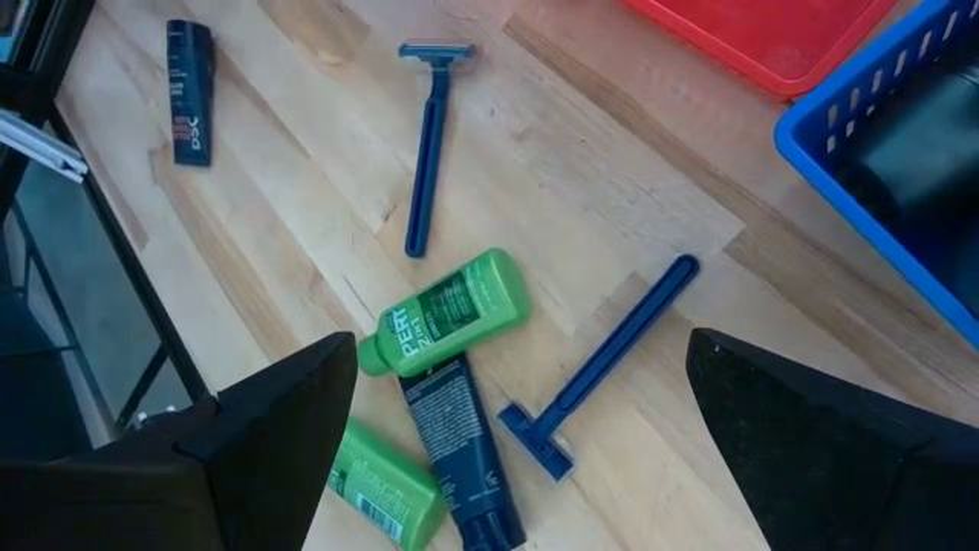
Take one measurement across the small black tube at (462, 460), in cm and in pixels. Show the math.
Actual size: about 3.2 cm
Endpoints: (434, 471), (494, 448)
Size in the image = sqrt((494 - 434)^2 + (471 - 448)^2) = 64 px
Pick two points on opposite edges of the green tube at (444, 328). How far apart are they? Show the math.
Actual size: about 3.4 cm
Endpoints: (425, 290), (457, 353)
Size in the image = sqrt((457 - 425)^2 + (353 - 290)^2) = 71 px
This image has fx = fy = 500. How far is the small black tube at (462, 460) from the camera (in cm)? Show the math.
Depth = focal length * actual size / size in the image = 500 * 3.2 / 64 = 25.0 cm
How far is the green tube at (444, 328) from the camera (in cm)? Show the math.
Depth = focal length * actual size / size in the image = 500 * 3.4 / 71 = 23.9 cm
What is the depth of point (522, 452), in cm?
24.2
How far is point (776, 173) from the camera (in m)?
0.195
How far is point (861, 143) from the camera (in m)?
0.153
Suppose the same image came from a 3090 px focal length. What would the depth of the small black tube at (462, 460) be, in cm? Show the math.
Depth = focal length * actual size / size in the image = 3090 * 3.2 / 64 = 154.5 cm
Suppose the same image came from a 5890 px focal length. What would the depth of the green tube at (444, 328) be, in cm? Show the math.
Depth = focal length * actual size / size in the image = 5890 * 3.4 / 71 = 282.1 cm
